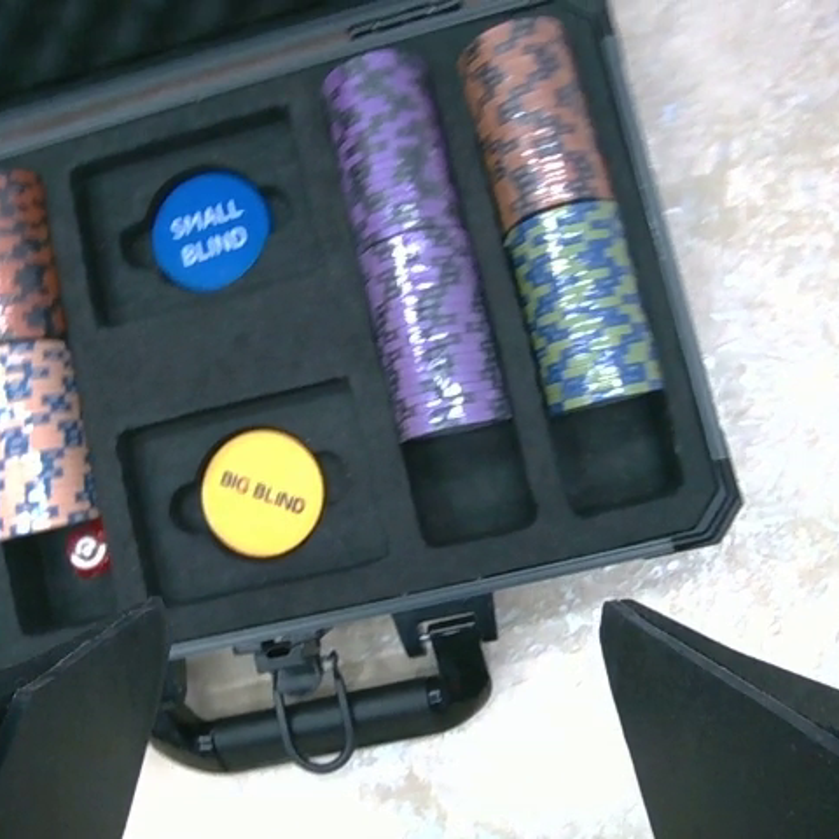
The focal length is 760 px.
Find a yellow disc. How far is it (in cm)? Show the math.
Pixel: (261, 476)
Edge pixels: (263, 429), (263, 558)
Span in the image = 558 - 429 = 129 px
Physical span: about 4.9 cm
Depth = focal length * physical span / span in the image = 760 * 4.9 / 129 = 28.9 cm
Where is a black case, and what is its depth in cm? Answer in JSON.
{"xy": [112, 95], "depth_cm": 29.2}
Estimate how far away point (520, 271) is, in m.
0.265
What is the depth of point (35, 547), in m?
0.300
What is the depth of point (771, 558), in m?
0.301
